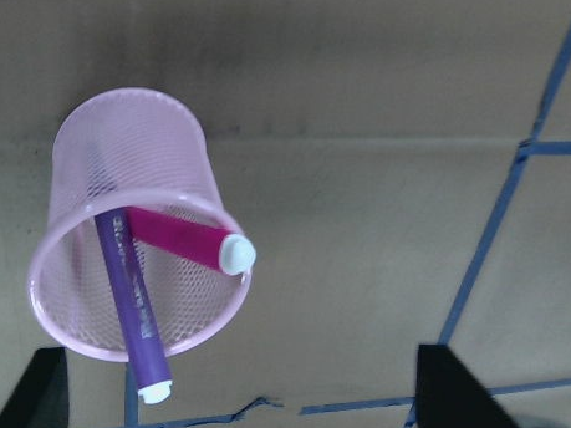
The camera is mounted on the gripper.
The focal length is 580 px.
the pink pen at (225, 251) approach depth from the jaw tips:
0.057 m
